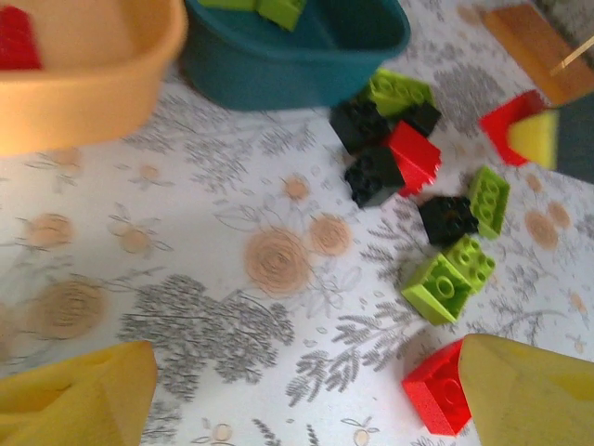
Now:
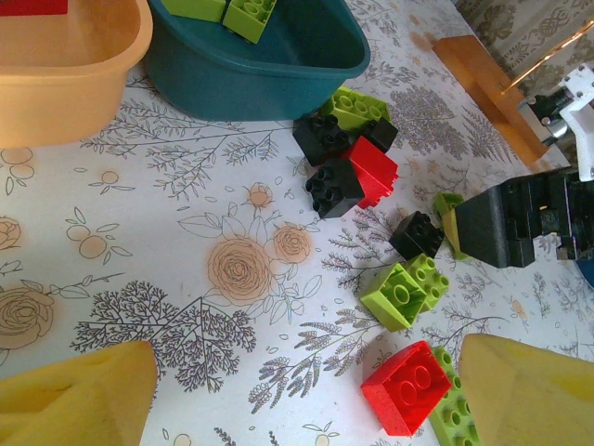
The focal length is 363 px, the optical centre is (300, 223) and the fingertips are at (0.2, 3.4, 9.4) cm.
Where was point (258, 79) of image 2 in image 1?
[293, 67]
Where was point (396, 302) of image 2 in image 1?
[440, 295]
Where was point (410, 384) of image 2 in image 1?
[454, 383]
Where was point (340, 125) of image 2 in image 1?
[379, 111]
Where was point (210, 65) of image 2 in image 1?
[243, 56]
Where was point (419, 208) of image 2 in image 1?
[465, 195]
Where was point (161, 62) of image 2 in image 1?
[196, 56]
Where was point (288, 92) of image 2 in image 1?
[324, 79]
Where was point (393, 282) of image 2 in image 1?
[437, 274]
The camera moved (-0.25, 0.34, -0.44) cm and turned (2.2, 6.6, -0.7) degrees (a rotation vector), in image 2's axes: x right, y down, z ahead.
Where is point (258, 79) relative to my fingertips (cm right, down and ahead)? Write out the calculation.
Match in image 1: (293, 67)
Lens distortion: small
With the camera's turn undone = (293, 67) rotated by (-2.2, -6.6, 0.7) degrees = (253, 82)
Parallax in x = 253 - 258 = -5 px, too small to triangulate
Depth by eye ≈ 21.5 cm
Right of the camera = (x - centre x) * depth / focal length = (258 - 300) * 21.5 / 363 = -2.5 cm
Down from the camera = (y - centre y) * depth / focal length = (79 - 223) * 21.5 / 363 = -8.5 cm
From the fingertips = (right, down, depth) - fingertips = (-2.5, -8.5, 21.5) - (0.2, 3.4, 9.4) = (-2.7, -11.9, 12.1) cm
Would closing now pinch that exact spot? no
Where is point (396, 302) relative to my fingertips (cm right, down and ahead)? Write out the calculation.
Match in image 1: (440, 295)
Lens distortion: small
With the camera's turn undone = (440, 295) rotated by (-2.2, -6.6, 0.7) degrees = (394, 308)
Parallax in y = 308 - 302 = 6 px, too small to triangulate
Depth by eye ≈ 23.2 cm
Right of the camera = (x - centre x) * depth / focal length = (396 - 300) * 23.2 / 363 = 6.1 cm
Down from the camera = (y - centre y) * depth / focal length = (302 - 223) * 23.2 / 363 = 5.0 cm
From the fingertips = (right, down, depth) - fingertips = (6.1, 5.0, 23.2) - (0.2, 3.4, 9.4) = (5.9, 1.6, 13.8) cm
Would closing now pinch that exact spot? no
